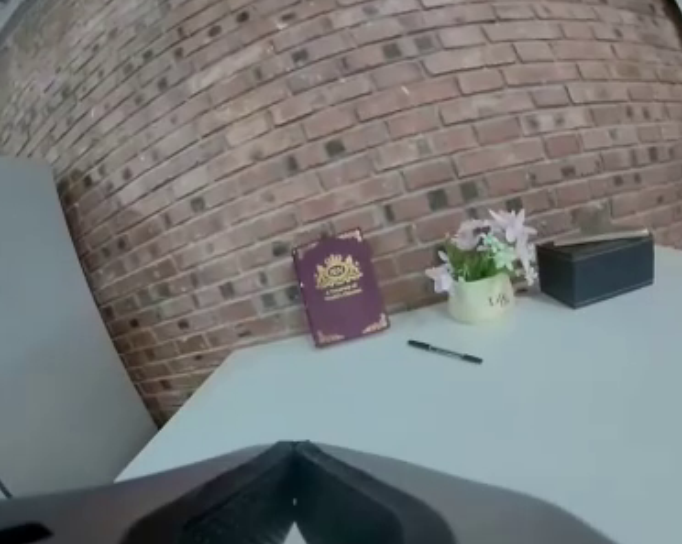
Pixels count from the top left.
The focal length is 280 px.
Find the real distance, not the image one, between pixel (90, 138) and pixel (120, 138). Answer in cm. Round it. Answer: 13
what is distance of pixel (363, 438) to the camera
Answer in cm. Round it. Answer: 29
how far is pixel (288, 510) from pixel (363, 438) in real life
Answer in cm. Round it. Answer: 23
